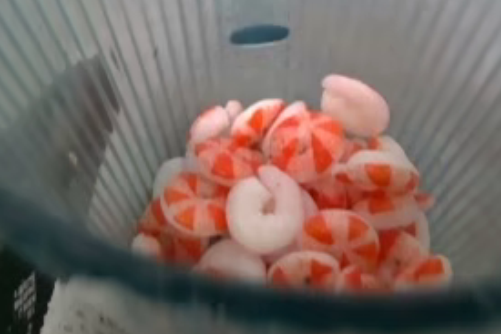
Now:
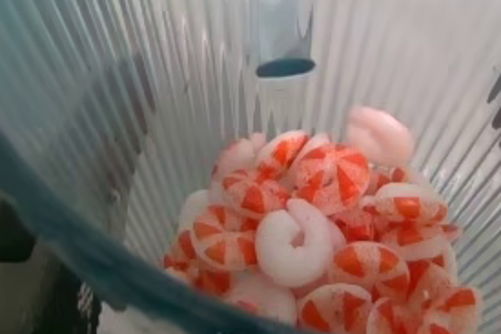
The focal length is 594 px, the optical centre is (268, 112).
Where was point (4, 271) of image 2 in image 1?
on the gripper
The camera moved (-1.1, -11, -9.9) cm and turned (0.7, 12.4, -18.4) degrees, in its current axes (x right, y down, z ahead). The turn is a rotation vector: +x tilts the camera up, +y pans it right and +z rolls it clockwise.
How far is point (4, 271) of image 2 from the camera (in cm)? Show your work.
Match in image 1: it moves with the camera, so can't triangulate
Estimated depth ~ 7.7 cm
